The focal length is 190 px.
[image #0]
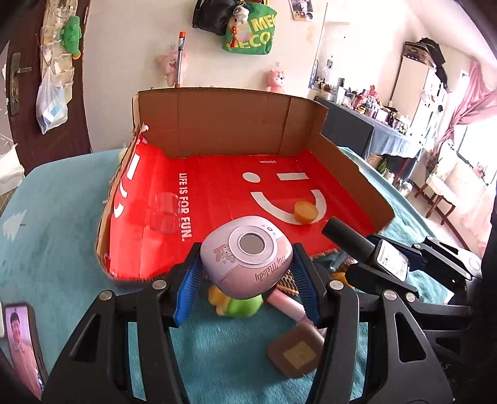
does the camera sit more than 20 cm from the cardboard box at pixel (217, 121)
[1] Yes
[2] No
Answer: [1] Yes
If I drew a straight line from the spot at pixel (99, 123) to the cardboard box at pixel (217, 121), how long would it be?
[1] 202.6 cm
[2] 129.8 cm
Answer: [2] 129.8 cm
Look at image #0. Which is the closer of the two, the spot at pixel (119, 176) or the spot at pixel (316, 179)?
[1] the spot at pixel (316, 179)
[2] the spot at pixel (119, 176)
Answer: [2] the spot at pixel (119, 176)
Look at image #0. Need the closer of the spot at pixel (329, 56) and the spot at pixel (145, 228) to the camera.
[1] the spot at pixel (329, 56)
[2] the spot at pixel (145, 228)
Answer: [2] the spot at pixel (145, 228)
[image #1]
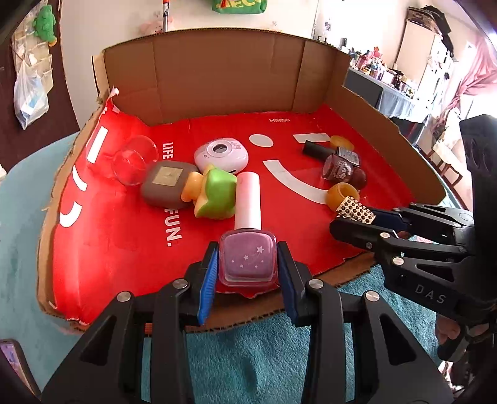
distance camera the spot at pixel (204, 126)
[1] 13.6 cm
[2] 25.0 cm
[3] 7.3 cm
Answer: [2] 25.0 cm
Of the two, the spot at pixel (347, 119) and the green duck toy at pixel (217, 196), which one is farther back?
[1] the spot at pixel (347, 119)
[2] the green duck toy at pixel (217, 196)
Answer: [1] the spot at pixel (347, 119)
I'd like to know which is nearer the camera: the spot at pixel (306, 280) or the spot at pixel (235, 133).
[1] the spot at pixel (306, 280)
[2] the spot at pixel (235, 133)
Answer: [1] the spot at pixel (306, 280)
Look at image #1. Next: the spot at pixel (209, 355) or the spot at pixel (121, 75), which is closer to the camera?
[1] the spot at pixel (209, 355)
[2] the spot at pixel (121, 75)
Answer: [1] the spot at pixel (209, 355)
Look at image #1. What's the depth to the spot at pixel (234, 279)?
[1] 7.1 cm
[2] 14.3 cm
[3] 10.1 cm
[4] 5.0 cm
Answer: [3] 10.1 cm
